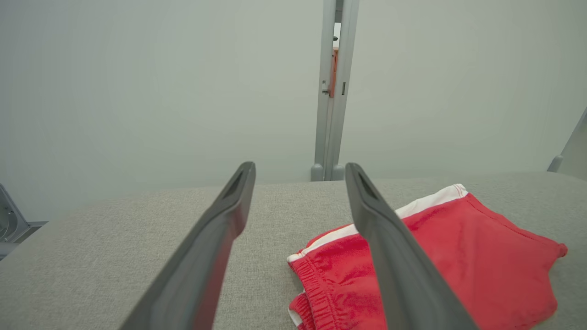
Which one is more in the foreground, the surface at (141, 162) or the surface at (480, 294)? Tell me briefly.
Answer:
The surface at (480, 294) is closer to the camera.
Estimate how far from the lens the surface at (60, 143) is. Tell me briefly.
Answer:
Estimated at 61.6 cm.
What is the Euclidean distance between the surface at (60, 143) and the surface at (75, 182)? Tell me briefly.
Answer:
13.3 cm
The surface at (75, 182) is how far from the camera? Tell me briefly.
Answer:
I'd estimate 67.6 cm.
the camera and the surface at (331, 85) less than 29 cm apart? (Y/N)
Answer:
N
